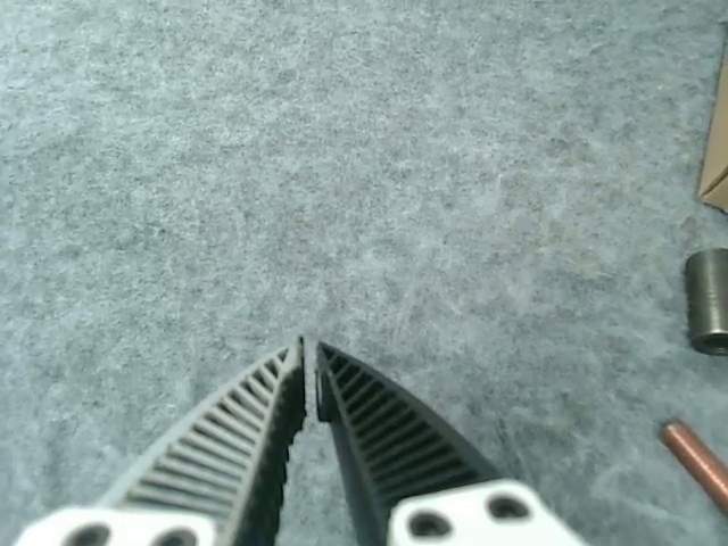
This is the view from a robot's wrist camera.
Query: Which is at a greater distance from the camera, pixel <130, 484> or pixel <178, 322>?
[A] pixel <130, 484> [B] pixel <178, 322>
Result: B
Query: Which of pixel <406, 225> and pixel <18, 92> is at the front, depth-wise?
[A] pixel <406, 225> [B] pixel <18, 92>
Result: A
Query: Pixel <427, 162> is less than 40 cm from camera, true?
[A] No [B] Yes
Result: B
Query: What's the range from the camera to pixel <273, 118>?
[A] 22.2 cm [B] 42.4 cm
Result: A
Query: What distance separates pixel <73, 331> from the camera?
[A] 11.1 cm [B] 18.3 cm [C] 30.1 cm [D] 6.7 cm
Result: B
Query: Measure pixel <406, 225> to pixel <130, 484>, straight line.
[A] 13.8 cm [B] 9.5 cm
Result: A
